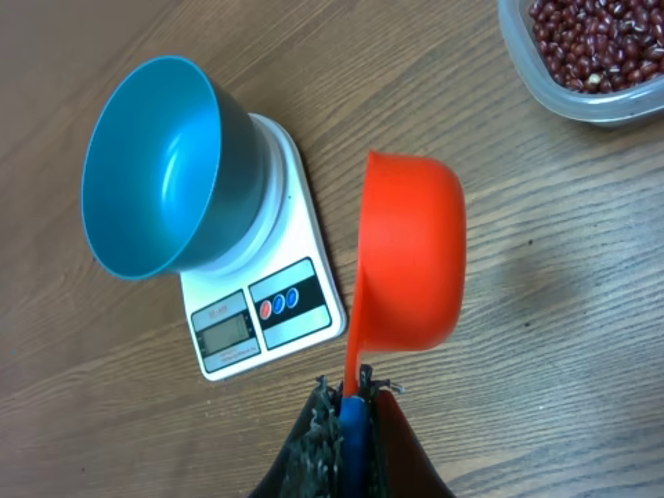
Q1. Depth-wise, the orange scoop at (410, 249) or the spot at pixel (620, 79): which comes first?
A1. the orange scoop at (410, 249)

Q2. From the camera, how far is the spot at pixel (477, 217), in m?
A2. roughly 0.296 m

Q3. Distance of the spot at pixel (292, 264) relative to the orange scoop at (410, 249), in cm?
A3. roughly 25.6 cm

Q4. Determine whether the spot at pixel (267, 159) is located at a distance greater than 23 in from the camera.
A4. no

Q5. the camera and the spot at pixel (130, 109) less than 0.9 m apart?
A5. yes

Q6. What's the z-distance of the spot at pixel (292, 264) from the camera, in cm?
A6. roughly 35.3 cm

